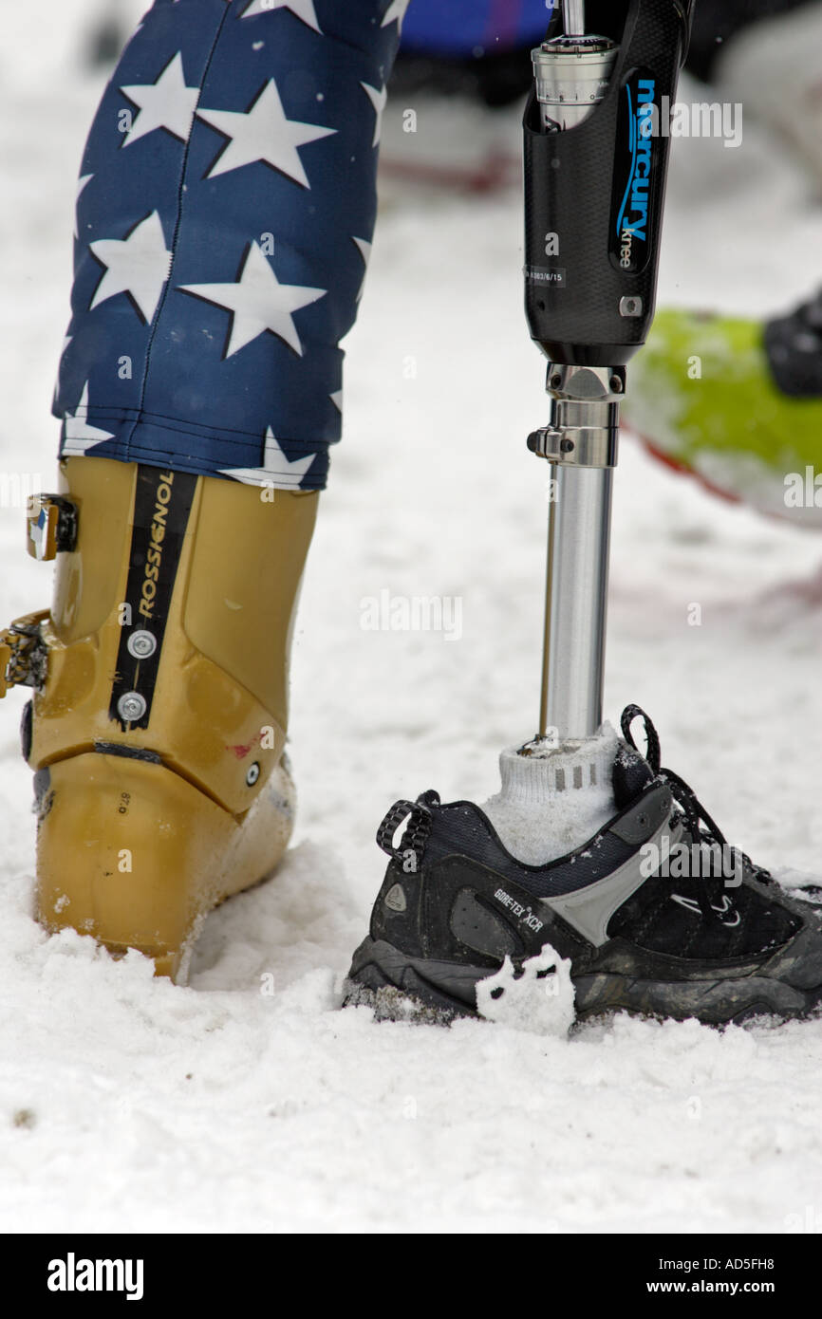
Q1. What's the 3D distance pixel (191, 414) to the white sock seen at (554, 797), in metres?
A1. Approximately 0.303 m

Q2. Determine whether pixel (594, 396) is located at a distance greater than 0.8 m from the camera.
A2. Yep

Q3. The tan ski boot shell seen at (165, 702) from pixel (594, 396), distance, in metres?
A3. Approximately 0.302 m

